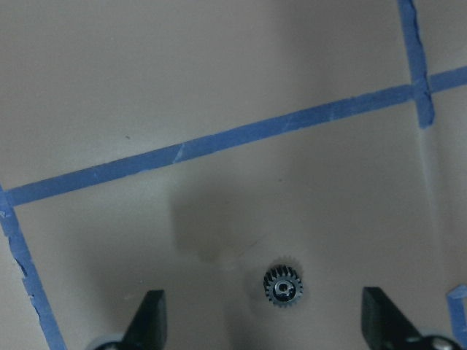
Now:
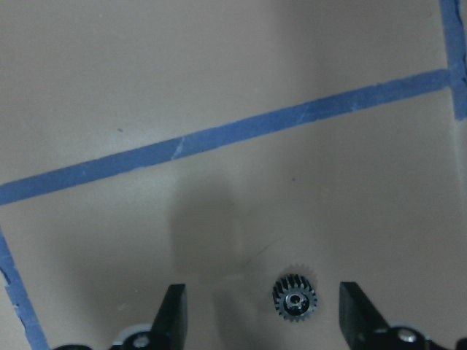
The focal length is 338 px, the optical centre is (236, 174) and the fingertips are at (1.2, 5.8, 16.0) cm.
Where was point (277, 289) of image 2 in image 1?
[267, 278]
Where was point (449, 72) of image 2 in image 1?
[413, 87]
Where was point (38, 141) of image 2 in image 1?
[55, 147]
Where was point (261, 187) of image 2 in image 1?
[252, 187]
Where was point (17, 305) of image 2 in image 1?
[33, 296]
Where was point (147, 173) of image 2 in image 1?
[151, 175]
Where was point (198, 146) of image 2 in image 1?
[196, 152]
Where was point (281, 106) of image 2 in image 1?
[268, 117]
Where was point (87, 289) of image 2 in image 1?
[96, 281]
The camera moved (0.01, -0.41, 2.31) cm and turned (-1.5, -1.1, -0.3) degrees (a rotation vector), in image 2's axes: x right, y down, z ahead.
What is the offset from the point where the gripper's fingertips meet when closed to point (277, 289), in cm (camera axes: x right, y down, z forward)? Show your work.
In image 1: (267, 278)
Lens distortion: small
Corrected for the turn = (267, 278) rotated by (1.5, 1.1, 0.3) degrees = (273, 269)
Shift in y = 269 - 289 = -20 px
Pixels from centre = 269 - 174 = 95 px
Depth = (focal length * move down - pixels from centre * move ahead) / shift = (338 * (-0.41) - 95 * 2.31) / (-20) = (-138.58 - 219.45) / (-20) = -358.03 / (-20) = 17.9 cm
Right of the camera = (x - centre x) * depth / focal length = (277 - 236) * 17.9 / 338 = 2.2 cm
Down from the camera = (y - centre y) * depth / focal length = (289 - 174) * 17.9 / 338 = 6.1 cm
From the fingertips = (right, down, depth) - fingertips = (2.2, 6.1, 17.9) - (1.2, 5.8, 16.0) = (1.0, 0.3, 1.9) cm
Would closing now pinch that exact spot? no
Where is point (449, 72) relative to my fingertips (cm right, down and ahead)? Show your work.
In image 1: (413, 87)
Lens distortion: small
Corrected for the turn = (413, 87) rotated by (1.5, 1.1, 0.3) degrees = (423, 78)
Shift in x = 423 - 449 = -26 px
Pixels from centre = 423 - 236 = 187 px
Depth = (focal length * move right - pixels from centre * move ahead) / shift = (338 * 0.01 - 187 * 2.31) / (-26) = (3.38 - 431.97) / (-26) = -428.59 / (-26) = 16.5 cm
Right of the camera = (x - centre x) * depth / focal length = (449 - 236) * 16.5 / 338 = 10.4 cm
Down from the camera = (y - centre y) * depth / focal length = (72 - 174) * 16.5 / 338 = -5.0 cm
From the fingertips = (right, down, depth) - fingertips = (10.4, -5.0, 16.5) - (1.2, 5.8, 16.0) = (9.2, -10.8, 0.5) cm
Would closing now pinch that exact spot? no
